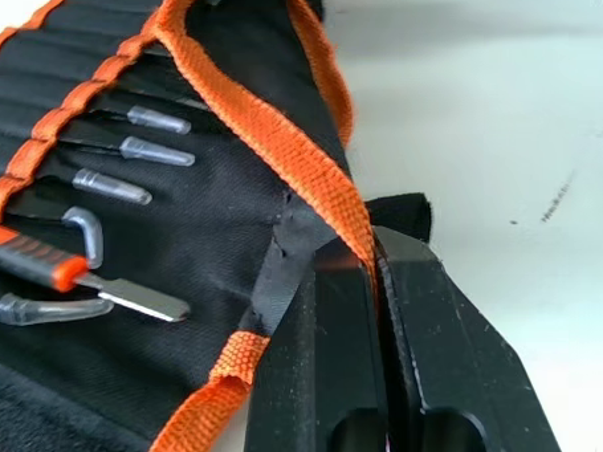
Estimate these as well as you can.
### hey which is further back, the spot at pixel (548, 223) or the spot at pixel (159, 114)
Probably the spot at pixel (159, 114).

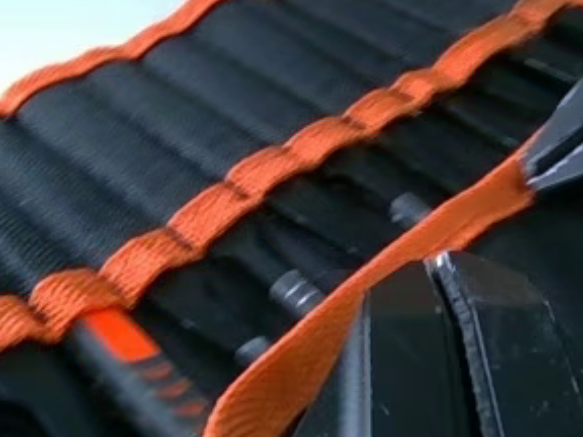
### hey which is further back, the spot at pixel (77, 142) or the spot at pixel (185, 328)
Probably the spot at pixel (77, 142).

